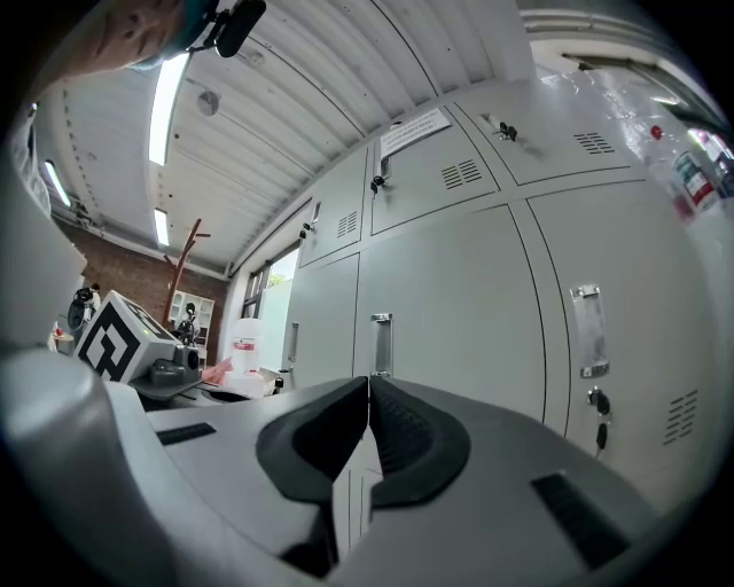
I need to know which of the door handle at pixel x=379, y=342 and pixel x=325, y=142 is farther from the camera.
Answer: That would be pixel x=325, y=142.
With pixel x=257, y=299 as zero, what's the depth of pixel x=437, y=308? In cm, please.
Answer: About -264 centimetres.
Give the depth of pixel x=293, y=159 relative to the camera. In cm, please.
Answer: 148 centimetres.
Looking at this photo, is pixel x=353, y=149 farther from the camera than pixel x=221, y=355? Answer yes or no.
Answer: No
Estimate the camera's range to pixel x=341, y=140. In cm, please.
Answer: Roughly 134 centimetres.
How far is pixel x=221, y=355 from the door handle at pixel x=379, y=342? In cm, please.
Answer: About 418 centimetres, straight-line.
